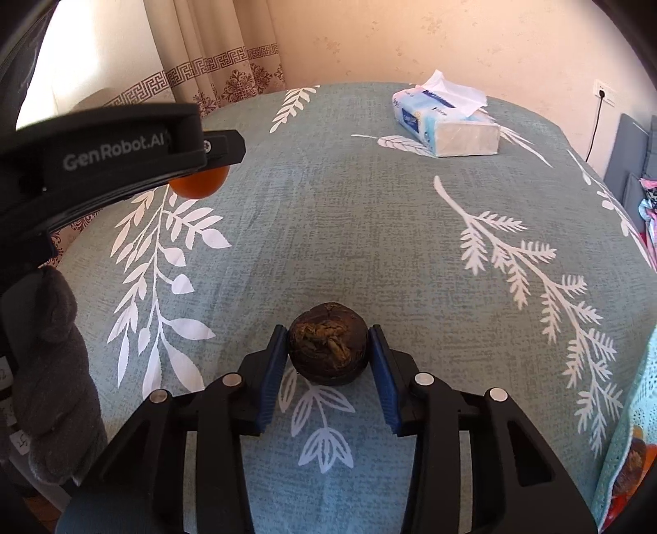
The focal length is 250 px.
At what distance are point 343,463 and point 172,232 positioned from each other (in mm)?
252

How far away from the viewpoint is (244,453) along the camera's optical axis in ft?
0.342

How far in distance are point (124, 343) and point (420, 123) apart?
14.20 inches

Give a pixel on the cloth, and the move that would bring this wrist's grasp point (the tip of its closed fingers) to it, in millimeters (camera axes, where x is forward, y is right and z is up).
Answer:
(349,230), offset (60, 17, 66)

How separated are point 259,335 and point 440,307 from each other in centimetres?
11.1

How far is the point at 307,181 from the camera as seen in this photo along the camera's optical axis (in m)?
0.235

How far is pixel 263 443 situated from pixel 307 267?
11.7 cm

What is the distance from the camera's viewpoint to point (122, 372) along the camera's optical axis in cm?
13.7

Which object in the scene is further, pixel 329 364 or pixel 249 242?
pixel 249 242

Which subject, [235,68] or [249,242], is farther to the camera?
[235,68]

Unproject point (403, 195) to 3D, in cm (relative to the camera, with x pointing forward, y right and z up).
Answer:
(20.4, 6.6, 6.3)

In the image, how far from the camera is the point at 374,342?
0.340ft

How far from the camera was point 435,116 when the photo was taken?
0.681 ft

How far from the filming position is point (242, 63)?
525 mm

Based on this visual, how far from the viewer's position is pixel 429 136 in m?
0.227

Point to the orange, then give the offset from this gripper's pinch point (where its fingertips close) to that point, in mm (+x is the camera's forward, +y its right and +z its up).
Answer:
(199,185), offset (-19, -64, 78)

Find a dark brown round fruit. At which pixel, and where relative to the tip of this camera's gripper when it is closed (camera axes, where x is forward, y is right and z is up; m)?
(327, 349), offset (-0.025, 0.000, 0.002)

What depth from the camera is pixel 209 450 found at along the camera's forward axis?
0.148ft

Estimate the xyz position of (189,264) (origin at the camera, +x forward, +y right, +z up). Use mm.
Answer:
(194, -115, 4)
